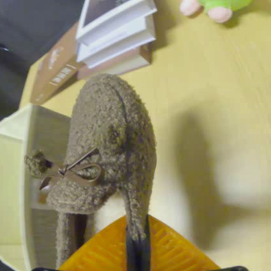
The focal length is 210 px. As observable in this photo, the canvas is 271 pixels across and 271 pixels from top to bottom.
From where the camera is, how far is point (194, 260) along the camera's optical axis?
0.270 ft

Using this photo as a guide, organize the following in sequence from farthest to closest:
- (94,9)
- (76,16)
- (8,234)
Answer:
(76,16)
(94,9)
(8,234)

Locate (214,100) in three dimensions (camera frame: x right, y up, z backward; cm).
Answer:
(11.9, 6.2, -30.2)

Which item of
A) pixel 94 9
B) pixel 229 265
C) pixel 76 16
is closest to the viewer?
pixel 229 265

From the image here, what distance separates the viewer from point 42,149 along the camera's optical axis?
10.12 inches

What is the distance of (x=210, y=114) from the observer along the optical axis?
29.9 cm

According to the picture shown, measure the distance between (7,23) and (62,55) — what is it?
528 millimetres

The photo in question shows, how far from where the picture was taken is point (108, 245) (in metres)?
0.100

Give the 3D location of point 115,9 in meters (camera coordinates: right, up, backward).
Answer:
(-0.043, 0.285, -0.345)

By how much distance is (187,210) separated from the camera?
0.271m

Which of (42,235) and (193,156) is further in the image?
(193,156)

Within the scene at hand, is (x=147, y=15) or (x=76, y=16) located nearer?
(x=147, y=15)

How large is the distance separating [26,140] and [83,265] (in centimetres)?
20.7

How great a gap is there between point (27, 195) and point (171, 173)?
0.658 ft

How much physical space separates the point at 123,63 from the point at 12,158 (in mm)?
324

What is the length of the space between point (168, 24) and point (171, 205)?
0.423 metres

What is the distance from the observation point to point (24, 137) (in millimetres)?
244

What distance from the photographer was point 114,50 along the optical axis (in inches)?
15.25

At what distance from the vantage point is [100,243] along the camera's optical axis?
0.336 feet

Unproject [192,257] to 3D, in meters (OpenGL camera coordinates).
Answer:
(0.028, -0.070, -0.086)

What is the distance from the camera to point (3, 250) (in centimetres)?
27.5

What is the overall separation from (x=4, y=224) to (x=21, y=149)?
190 mm

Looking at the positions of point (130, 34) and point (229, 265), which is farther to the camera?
point (130, 34)
